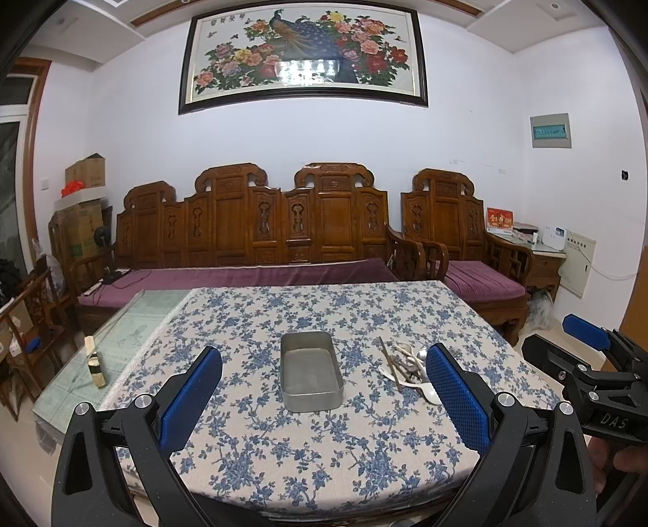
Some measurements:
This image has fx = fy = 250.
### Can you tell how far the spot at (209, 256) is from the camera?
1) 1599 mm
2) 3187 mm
1) 1599 mm

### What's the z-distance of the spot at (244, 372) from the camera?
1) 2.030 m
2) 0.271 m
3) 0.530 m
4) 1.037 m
3) 0.530 m

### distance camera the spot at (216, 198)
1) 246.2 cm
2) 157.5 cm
2) 157.5 cm

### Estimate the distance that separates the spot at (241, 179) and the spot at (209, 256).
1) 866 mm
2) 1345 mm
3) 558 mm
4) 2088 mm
3) 558 mm

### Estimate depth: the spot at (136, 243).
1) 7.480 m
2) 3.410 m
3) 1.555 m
3) 1.555 m

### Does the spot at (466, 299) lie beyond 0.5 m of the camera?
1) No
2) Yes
2) Yes

